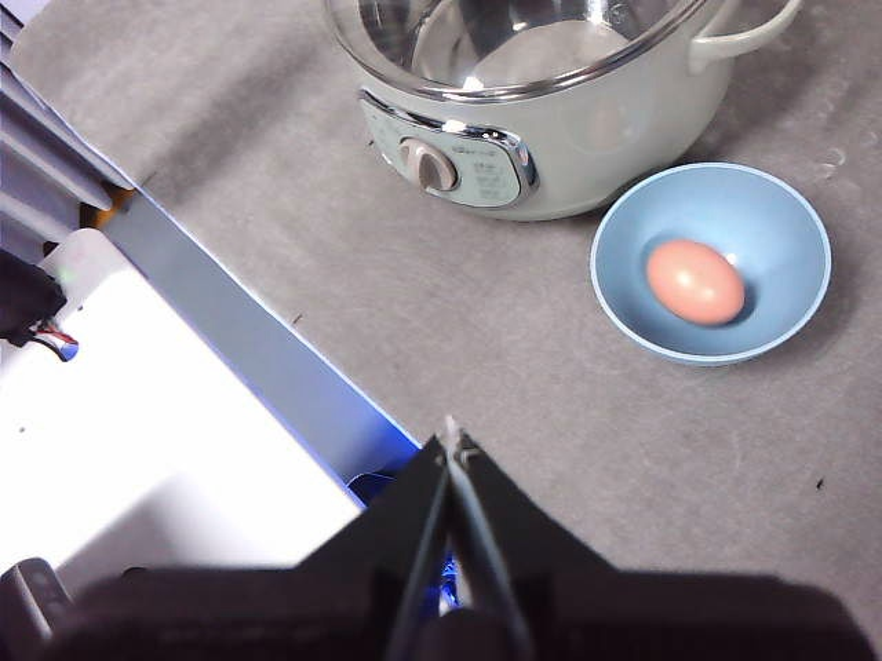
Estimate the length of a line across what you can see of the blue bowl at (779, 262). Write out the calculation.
Physical span ≈ 12.0 cm
Opposite edges: (608, 314), (815, 211)
Span in pixels = √((815 - 608)² + (314 - 211)²) = 231 px
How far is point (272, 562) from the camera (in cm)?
40.6
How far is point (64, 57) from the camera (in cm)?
66.1
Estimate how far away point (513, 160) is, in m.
0.344
